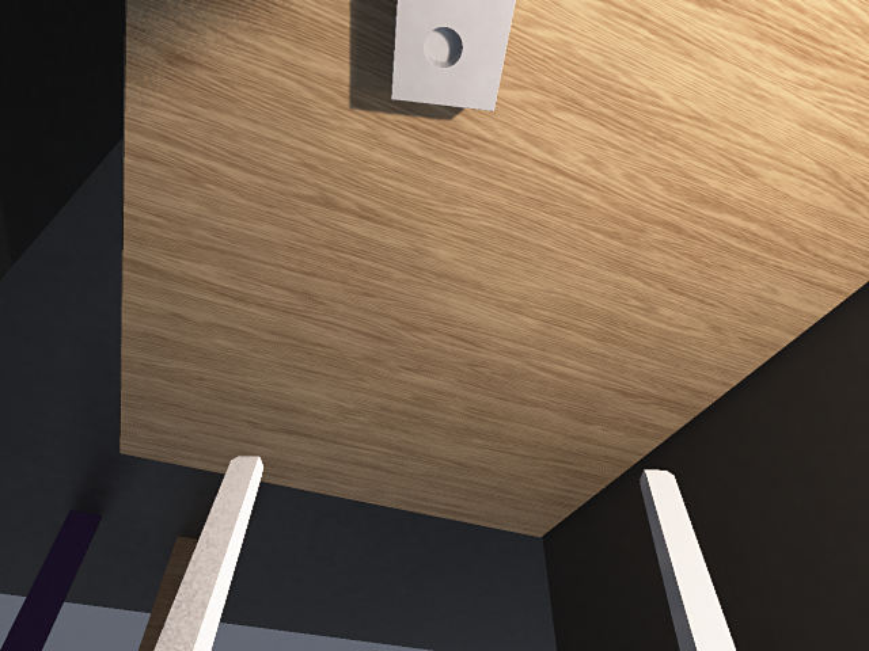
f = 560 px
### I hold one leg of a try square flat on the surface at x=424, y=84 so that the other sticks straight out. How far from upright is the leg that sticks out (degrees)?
0°

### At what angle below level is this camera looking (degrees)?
45°

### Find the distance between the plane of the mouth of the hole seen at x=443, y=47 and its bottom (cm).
1.1 centimetres

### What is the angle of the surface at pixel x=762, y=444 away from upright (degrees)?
0°

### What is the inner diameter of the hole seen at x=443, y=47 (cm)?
2.6 centimetres

